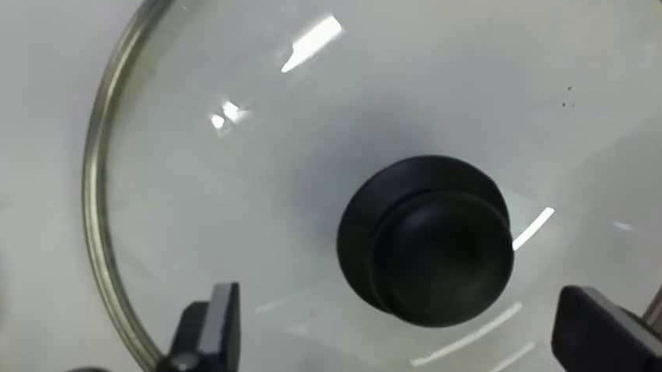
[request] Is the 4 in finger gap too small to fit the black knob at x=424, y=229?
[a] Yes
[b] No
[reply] [b]
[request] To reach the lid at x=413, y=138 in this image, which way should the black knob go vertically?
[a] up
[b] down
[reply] [a]
